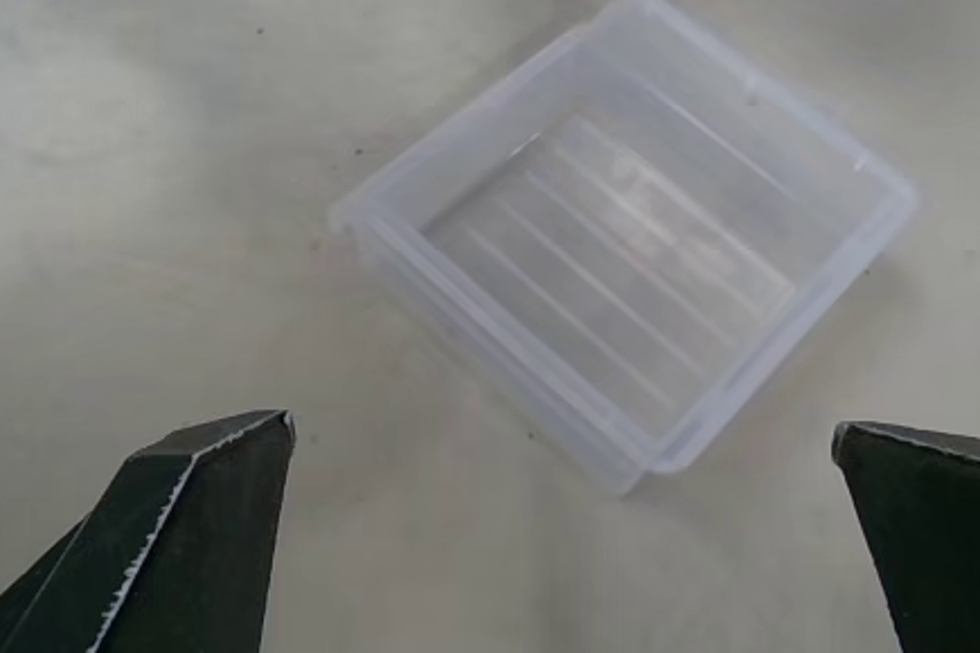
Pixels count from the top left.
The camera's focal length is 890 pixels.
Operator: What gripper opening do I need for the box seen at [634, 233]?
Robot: Approx. 11.1 cm.
